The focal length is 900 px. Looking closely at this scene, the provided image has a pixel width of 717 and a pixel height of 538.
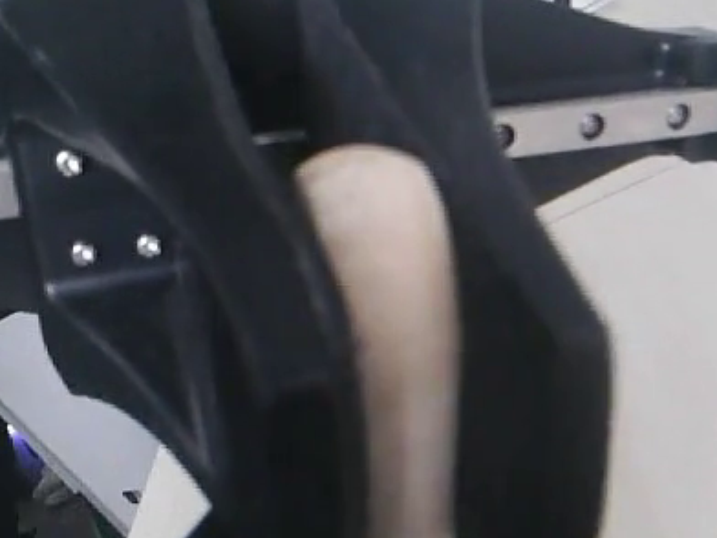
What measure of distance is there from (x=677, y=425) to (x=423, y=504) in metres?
0.438

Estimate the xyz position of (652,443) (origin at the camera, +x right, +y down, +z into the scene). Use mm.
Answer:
(153, 91, 477)

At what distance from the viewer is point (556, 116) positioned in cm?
14.3

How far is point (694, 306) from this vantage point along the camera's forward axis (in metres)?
0.547

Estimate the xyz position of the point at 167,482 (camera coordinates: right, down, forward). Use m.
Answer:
(-0.148, 0.164, 0.709)

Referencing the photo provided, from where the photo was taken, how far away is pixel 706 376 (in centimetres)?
49.6

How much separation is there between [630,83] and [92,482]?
1370 mm

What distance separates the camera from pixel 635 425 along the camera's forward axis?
1.620 feet

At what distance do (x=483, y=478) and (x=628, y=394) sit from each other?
462mm

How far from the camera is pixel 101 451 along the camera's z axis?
1364 millimetres

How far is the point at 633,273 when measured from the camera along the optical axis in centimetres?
60.5

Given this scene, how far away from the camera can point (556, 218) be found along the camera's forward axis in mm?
716

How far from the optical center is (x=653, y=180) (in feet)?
2.247

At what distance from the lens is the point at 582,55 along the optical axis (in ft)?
0.473

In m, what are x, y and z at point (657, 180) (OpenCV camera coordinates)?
(0.227, -0.067, 0.682)

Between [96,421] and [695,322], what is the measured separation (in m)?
1.014
